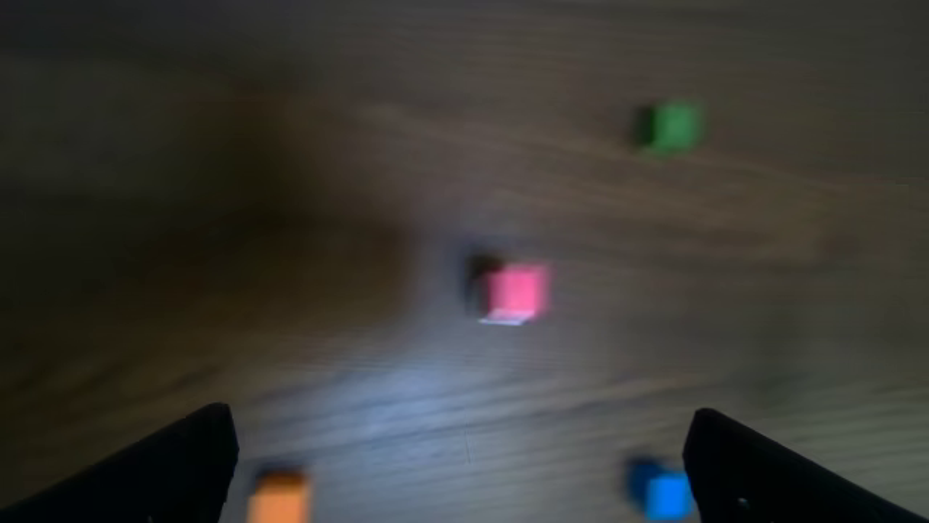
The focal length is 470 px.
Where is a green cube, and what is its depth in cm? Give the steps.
Location: (671, 127)
Edge pixels: (674, 102), (674, 153)
Size in the image = 153 − 102 = 51 px
True size ≈ 3.4 cm
Depth = focal length × true size ÷ size in the image = 470 × 3.4 ÷ 51 = 31.3 cm
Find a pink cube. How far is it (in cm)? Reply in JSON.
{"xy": [516, 291], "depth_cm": 26.3}
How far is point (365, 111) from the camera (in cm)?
29.2
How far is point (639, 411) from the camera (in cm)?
31.9
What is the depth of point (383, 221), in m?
0.288
